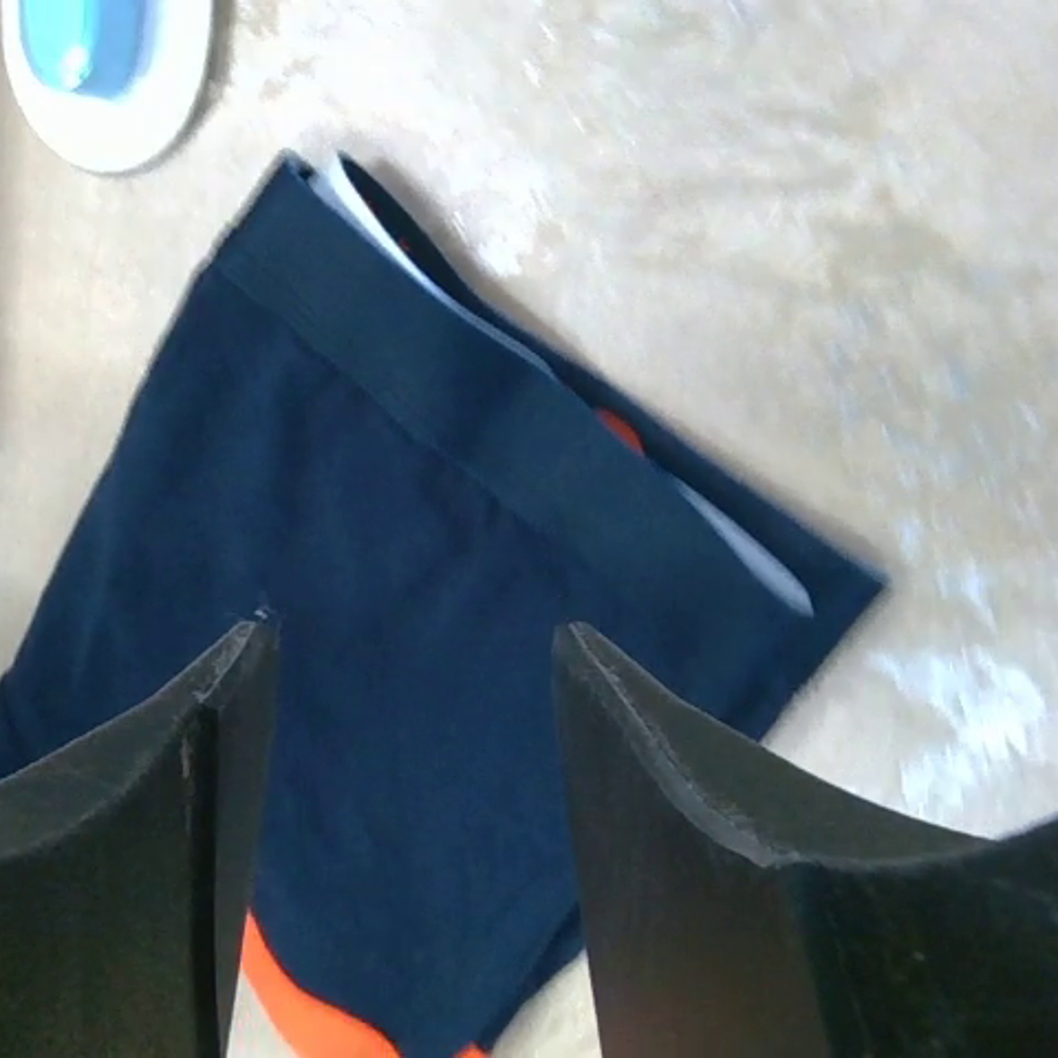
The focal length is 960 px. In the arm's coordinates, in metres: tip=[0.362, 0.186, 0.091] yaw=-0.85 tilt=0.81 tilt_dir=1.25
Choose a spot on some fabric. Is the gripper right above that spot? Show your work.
Fabric: at (375, 486)
Going straight down, the gripper lands at: (570, 548)
Offset right in the image ~ -0.049 m
Offset up in the image ~ 0.010 m
Image right, in the arm's axes = (cos(yaw), sin(yaw)) = (cos(-0.85), sin(-0.85)) = (0.660, -0.751)
Image up, in the arm's axes = (-sin(yaw), cos(yaw)) = (0.751, 0.660)
Move = offset right * image right + offset up * image up = -0.049 * (0.660, -0.751) + 0.010 * (0.751, 0.660) = (-0.025, 0.043) m
New position = tip + move = (0.362, 0.186) + (-0.025, 0.043) = (0.337, 0.229) m
Distance to move = sqrt((-0.025)**2 + 0.043**2) = 0.050 m
Lined up (within 0.02 m)? 0.050 >= 0.02, so no
